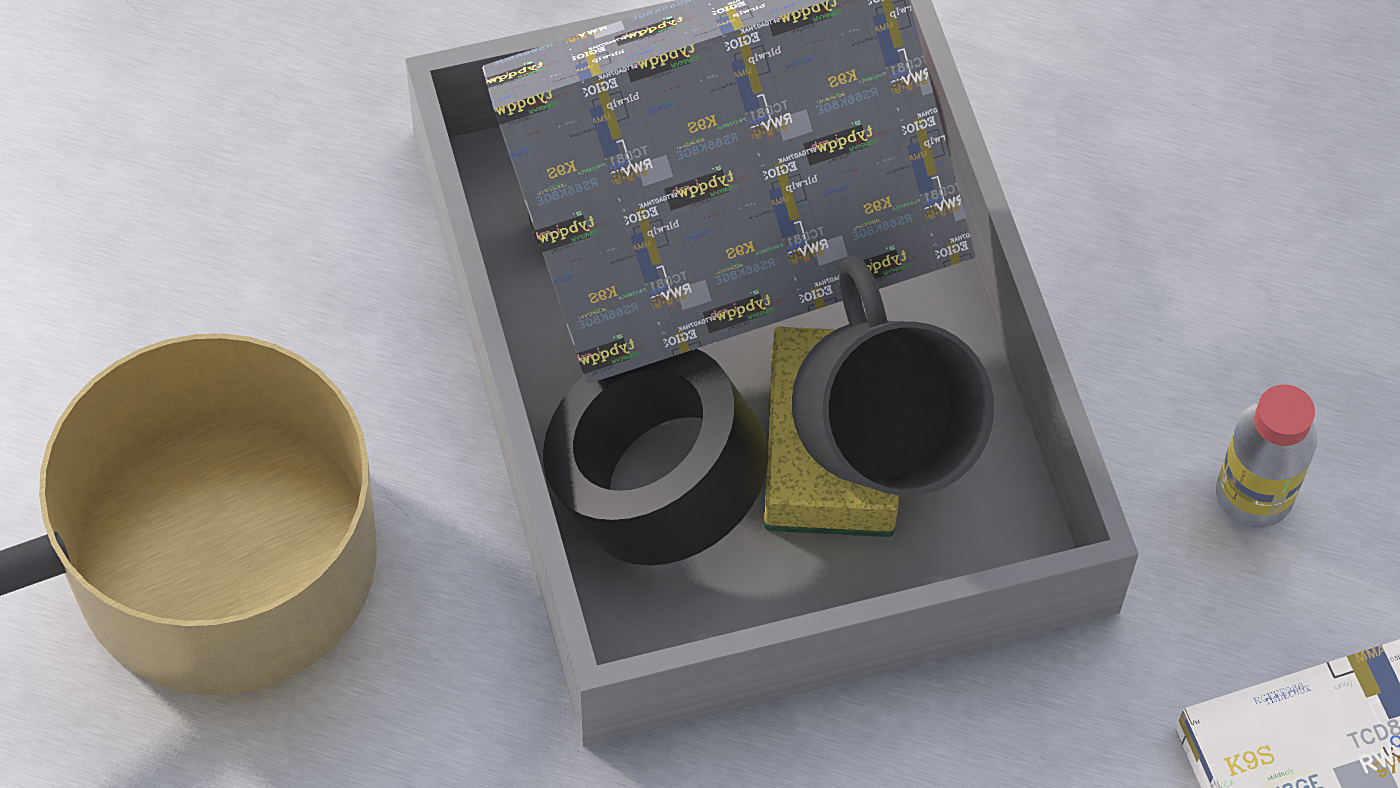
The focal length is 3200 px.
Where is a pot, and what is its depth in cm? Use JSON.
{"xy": [207, 513], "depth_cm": 174.8}
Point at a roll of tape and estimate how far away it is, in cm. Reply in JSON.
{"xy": [677, 499], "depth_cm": 166.6}
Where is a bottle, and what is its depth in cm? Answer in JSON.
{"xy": [1268, 457], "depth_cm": 169.6}
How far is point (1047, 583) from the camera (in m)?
1.67
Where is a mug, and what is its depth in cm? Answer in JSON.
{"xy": [891, 397], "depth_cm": 171.9}
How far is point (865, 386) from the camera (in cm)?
171.7
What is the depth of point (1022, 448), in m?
1.78
